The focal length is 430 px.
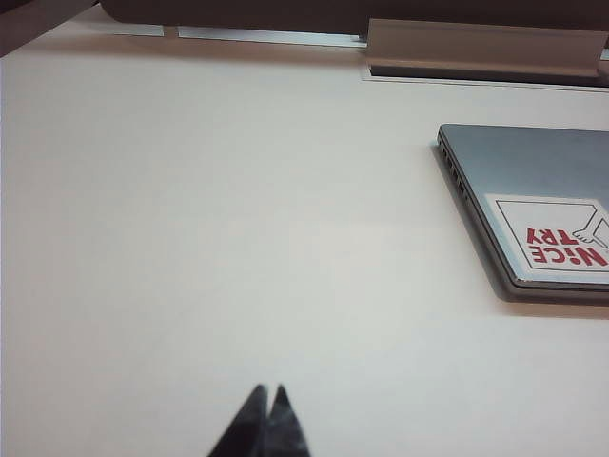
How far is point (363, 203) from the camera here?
0.37 metres

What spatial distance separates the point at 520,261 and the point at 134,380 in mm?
247

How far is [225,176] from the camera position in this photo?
396 mm

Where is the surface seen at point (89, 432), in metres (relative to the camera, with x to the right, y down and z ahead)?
(-0.106, 0.097, 0.207)

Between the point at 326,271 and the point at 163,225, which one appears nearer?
the point at 326,271

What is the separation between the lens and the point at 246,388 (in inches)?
9.02

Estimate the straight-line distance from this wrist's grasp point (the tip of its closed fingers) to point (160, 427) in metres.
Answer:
0.14

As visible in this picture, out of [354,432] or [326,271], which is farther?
[326,271]

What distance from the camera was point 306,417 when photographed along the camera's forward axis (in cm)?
21.8

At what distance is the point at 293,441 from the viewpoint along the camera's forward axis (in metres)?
0.08

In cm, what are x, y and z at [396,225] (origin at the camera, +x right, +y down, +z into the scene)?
(6.8, -0.4, 34.9)

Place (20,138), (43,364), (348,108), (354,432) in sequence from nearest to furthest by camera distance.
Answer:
(354,432) → (43,364) → (20,138) → (348,108)

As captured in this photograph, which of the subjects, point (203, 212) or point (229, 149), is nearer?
point (203, 212)

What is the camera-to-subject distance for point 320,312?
27.3 cm

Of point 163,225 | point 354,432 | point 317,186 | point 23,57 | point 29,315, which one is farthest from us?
point 23,57

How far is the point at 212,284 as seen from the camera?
28.8 cm

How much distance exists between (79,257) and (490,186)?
0.32m

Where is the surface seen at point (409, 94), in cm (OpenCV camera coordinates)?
(13.1, -18.3, 58.6)

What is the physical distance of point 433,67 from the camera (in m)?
0.69

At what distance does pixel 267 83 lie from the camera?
59.4 centimetres

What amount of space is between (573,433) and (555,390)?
2.4 centimetres

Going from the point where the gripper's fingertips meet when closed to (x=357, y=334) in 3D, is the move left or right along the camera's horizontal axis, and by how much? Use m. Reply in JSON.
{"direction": "right", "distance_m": 0.036}

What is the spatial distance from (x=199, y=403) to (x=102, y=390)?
0.168 ft

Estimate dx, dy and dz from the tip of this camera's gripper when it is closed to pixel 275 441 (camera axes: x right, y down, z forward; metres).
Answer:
(0.002, 0.001, -0.015)

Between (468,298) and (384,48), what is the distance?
1.772 ft

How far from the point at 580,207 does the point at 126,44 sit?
2.257 feet

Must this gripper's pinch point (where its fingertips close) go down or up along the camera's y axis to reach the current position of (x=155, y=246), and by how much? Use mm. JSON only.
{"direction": "up", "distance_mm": 26}
